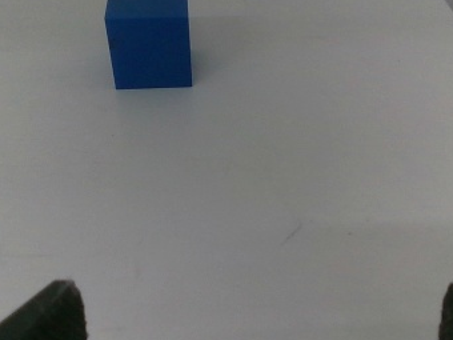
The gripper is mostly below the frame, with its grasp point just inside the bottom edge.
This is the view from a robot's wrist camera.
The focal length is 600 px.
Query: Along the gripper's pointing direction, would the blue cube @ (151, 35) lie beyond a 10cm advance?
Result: yes
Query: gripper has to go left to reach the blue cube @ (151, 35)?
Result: yes
